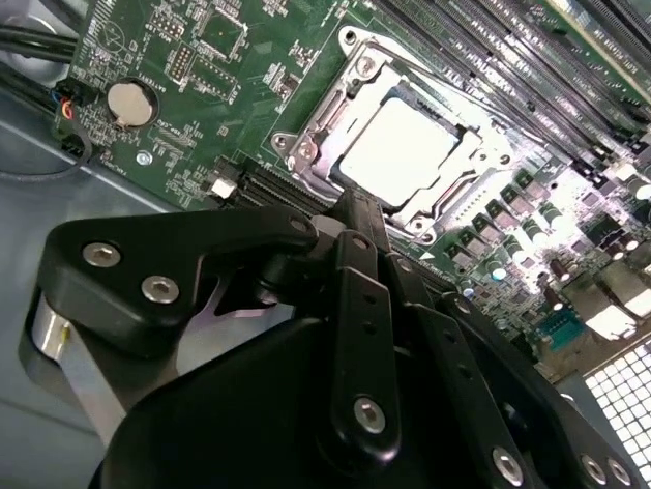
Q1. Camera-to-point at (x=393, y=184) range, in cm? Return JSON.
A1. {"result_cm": 20.2}

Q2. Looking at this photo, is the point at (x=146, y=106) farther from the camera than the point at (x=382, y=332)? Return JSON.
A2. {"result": true}

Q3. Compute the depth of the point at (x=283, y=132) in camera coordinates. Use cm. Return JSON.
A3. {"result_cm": 19.6}

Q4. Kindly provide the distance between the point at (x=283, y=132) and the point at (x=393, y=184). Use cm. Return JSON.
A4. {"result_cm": 5.9}

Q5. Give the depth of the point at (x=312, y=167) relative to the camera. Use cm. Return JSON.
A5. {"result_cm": 19.9}

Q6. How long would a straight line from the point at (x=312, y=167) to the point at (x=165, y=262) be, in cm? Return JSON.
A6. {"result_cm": 12.8}

